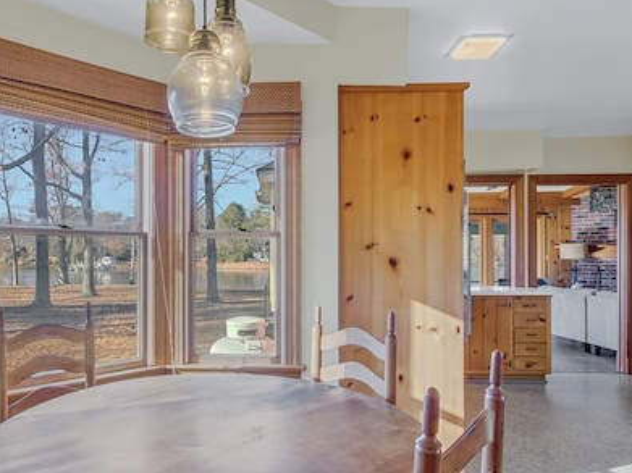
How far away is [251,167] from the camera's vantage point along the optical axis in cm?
280

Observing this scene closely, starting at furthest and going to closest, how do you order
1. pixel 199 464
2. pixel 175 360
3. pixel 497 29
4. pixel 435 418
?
pixel 497 29 → pixel 175 360 → pixel 199 464 → pixel 435 418

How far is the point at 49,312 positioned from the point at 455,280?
2.08 meters

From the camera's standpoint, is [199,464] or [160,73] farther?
[160,73]

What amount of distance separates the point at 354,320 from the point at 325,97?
1195mm

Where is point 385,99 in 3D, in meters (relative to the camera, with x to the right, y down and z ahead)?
(0.35, -0.72, 2.82)

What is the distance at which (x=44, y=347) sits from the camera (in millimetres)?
2315

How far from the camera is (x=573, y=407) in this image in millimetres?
4527

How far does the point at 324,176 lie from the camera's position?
2.75 m

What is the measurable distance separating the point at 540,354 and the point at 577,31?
10.8ft

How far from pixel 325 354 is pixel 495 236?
7.19 m

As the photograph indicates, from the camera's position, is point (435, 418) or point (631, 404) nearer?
point (435, 418)

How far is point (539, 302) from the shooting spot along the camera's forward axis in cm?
546

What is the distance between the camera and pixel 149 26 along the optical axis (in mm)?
1417

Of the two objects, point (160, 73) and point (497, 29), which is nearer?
point (160, 73)

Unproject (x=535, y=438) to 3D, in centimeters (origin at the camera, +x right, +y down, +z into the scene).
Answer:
(152, 142, 372)

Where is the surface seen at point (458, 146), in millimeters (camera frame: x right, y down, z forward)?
(740, -474, 2859)

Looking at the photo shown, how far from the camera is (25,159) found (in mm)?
2215

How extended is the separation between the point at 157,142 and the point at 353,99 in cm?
106

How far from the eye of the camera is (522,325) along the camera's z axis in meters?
5.44

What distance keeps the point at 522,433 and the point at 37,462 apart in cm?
357

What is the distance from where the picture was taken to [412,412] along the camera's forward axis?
274cm

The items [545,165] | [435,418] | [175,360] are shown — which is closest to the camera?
[435,418]
